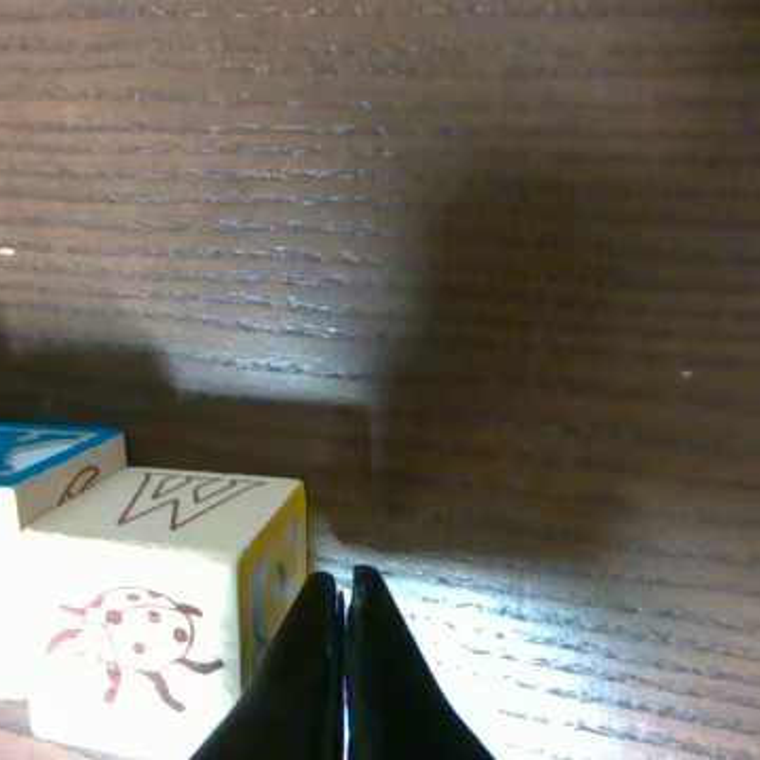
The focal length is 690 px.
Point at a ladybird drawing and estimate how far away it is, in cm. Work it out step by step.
Pixel: (134, 632)
Edge pixels: (73, 625), (208, 675)
Span in pixels = sqrt((208 - 73)^2 + (675 - 625)^2) = 144 px
Real span ≈ 1.8 cm
Depth = focal length * real span / span in pixels = 690 * 1.8 / 144 = 8.6 cm
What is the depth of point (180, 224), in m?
0.10
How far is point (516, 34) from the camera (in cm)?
8.9
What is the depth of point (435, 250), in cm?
9.7
